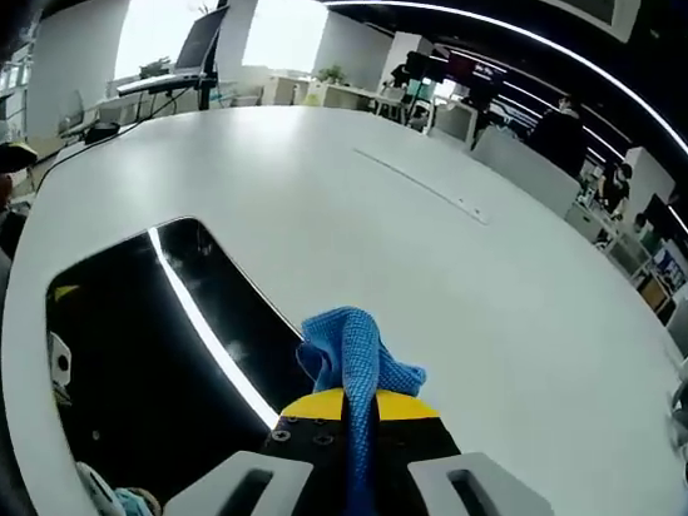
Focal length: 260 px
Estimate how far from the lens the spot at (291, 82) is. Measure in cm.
373.4

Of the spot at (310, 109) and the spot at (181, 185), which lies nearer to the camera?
spot at (181, 185)

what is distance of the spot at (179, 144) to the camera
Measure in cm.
36.1

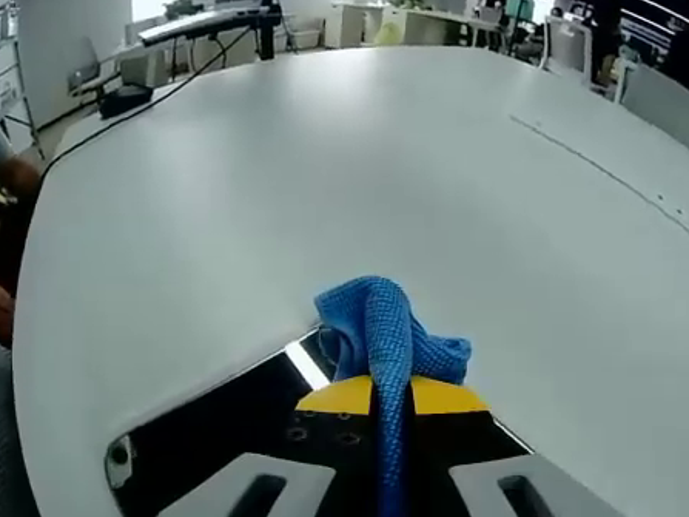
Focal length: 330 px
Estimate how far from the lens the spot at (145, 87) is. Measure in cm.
42.0

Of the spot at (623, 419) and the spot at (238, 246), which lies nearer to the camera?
spot at (623, 419)

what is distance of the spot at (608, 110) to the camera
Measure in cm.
53.4

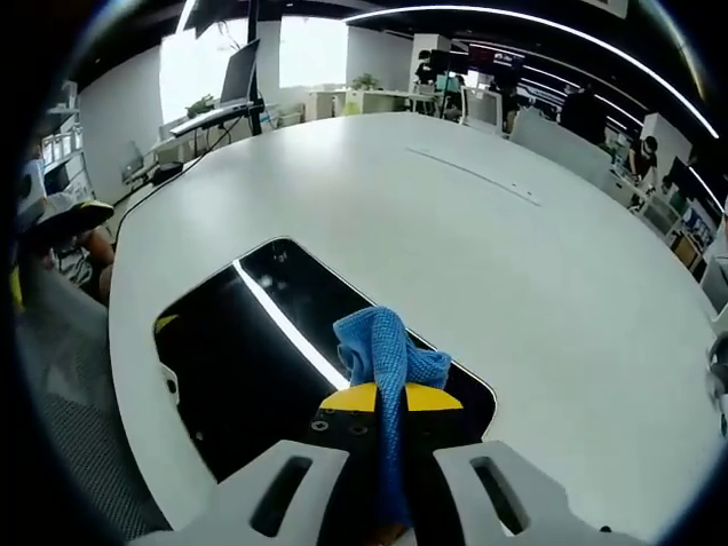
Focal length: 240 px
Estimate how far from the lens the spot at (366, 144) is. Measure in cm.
48.4

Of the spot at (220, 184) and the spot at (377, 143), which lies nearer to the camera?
spot at (220, 184)

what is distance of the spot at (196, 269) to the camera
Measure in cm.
19.8

